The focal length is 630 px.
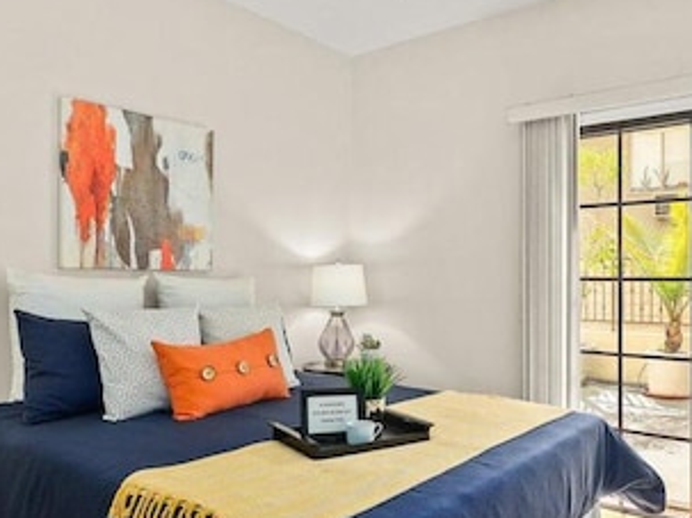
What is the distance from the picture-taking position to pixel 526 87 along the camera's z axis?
3.51m

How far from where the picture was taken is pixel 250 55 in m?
3.82

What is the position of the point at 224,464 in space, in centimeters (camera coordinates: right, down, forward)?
(-34, 59, 181)

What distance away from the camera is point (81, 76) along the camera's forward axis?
10.2 ft

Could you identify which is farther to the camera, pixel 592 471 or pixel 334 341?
pixel 334 341

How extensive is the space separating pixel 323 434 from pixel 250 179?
2.14 metres

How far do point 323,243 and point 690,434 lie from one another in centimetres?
246

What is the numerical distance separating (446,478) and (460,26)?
2999 millimetres

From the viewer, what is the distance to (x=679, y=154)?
10.1 ft

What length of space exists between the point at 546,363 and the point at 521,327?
0.83ft

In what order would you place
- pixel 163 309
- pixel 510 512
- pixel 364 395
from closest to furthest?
pixel 510 512 < pixel 364 395 < pixel 163 309

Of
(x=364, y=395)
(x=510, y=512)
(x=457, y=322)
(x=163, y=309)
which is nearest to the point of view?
(x=510, y=512)

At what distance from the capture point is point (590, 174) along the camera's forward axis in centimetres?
343

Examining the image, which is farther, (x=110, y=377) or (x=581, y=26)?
(x=581, y=26)

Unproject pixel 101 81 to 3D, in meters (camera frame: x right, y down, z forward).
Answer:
(-1.14, -0.84, 3.17)

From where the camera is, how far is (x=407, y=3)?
3.57 meters

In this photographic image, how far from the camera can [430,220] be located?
3.96 meters

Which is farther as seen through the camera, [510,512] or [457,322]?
[457,322]

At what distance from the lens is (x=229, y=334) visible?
290 centimetres

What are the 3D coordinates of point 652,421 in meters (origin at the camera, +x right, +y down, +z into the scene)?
(1.66, 0.88, 3.19)

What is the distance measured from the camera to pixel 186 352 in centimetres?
252

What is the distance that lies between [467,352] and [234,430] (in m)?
1.87

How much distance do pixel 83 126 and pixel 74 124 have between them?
0.13 ft
